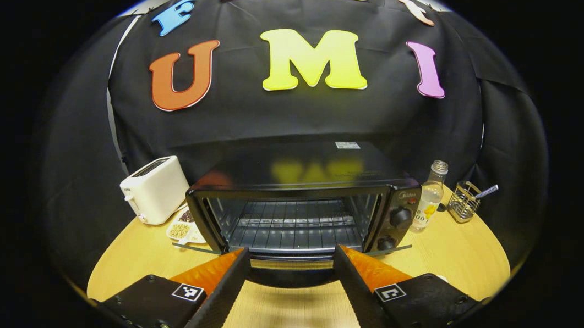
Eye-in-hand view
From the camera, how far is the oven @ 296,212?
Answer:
The oven @ 296,212 sits about 36.3cm away.
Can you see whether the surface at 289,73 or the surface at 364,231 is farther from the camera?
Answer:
The surface at 289,73, it's more distant.
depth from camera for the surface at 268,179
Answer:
Estimated at 22.7cm.
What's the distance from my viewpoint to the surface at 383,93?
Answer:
Maybe 48.1cm.
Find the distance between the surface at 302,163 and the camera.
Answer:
Depth: 27.0cm.
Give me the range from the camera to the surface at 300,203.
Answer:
Roughly 39.3cm.
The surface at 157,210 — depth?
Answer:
Roughly 36.7cm from the viewpoint.
